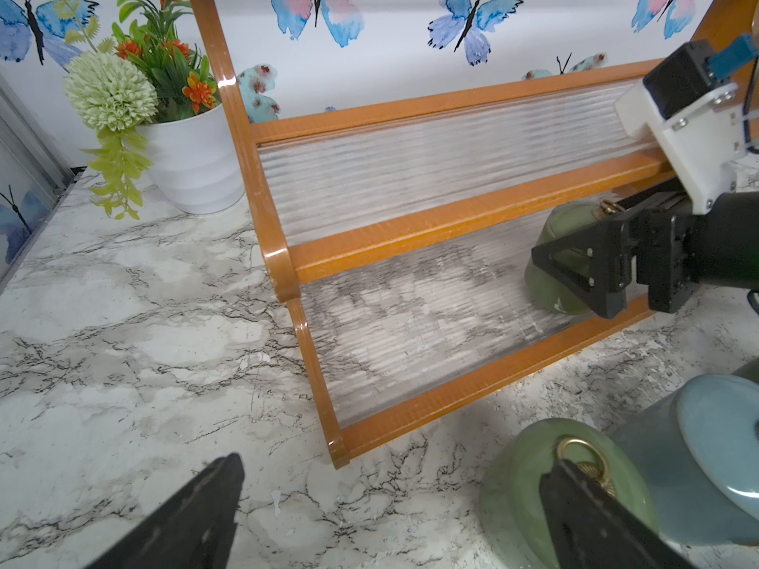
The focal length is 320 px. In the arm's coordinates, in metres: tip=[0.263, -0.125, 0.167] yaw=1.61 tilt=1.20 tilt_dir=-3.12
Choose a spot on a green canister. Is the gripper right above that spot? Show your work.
Green canister: at (513, 518)
Where the gripper would land: (377, 537)
Error right in the picture ≈ 0.070 m
Error up in the picture ≈ 0.002 m
Picture right, in the arm's axes = (cos(yaw), sin(yaw)) = (cos(1.61), sin(1.61)) = (-0.039, 0.999)
Picture up, in the arm's axes = (-sin(yaw), cos(yaw)) = (-0.999, -0.039)
Move = error right × picture right + error up × picture up = 0.070 × (-0.039, 0.999) + 0.002 × (-0.999, -0.039) = (-0.005, 0.070) m
Target = tip + move = (0.263, -0.125) + (-0.005, 0.070) = (0.258, -0.055) m
Length of the move = √((-0.005)² + 0.070²) = 0.070 m
Lined up (within 0.02 m)? 0.070 ≥ 0.02, so no
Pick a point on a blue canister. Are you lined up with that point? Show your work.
Blue canister: at (734, 459)
Where the gripper would land: (377, 537)
Error right in the picture ≈ 0.182 m
Error up in the picture ≈ 0.023 m
Picture right, in the arm's axes = (cos(yaw), sin(yaw)) = (cos(1.61), sin(1.61)) = (-0.039, 0.999)
Picture up, in the arm's axes = (-sin(yaw), cos(yaw)) = (-0.999, -0.039)
Move = error right × picture right + error up × picture up = 0.182 × (-0.039, 0.999) + 0.023 × (-0.999, -0.039) = (-0.030, 0.181) m
Target = tip + move = (0.263, -0.125) + (-0.030, 0.181) = (0.233, 0.056) m
Length of the move = √((-0.030)² + 0.181²) = 0.183 m
Lined up (within 0.02 m)? 0.183 ≥ 0.02, so no
